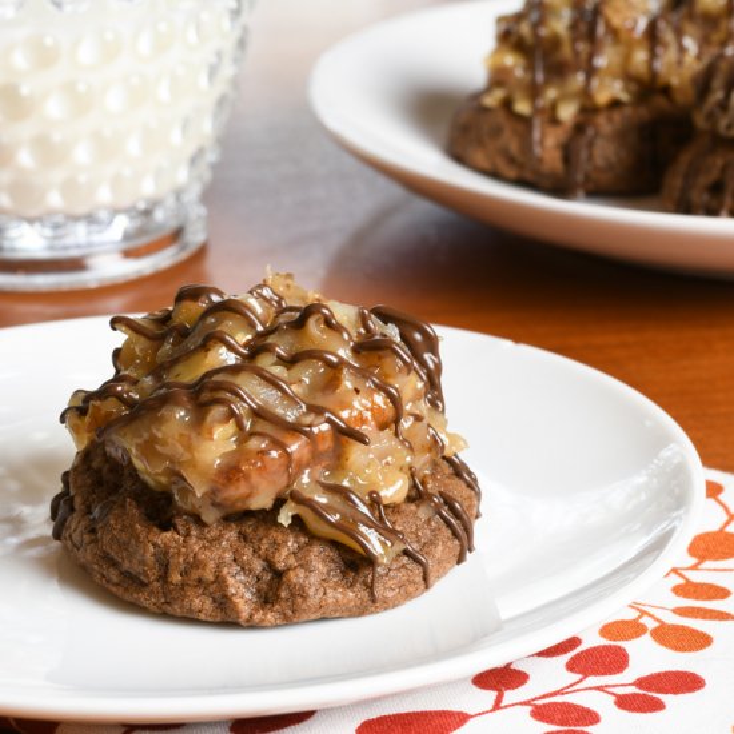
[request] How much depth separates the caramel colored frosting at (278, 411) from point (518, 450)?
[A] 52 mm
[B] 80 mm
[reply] A
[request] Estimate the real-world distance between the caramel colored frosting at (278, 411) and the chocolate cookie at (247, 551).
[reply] 22 mm
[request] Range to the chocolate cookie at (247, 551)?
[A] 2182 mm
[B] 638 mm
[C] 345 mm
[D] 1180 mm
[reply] C
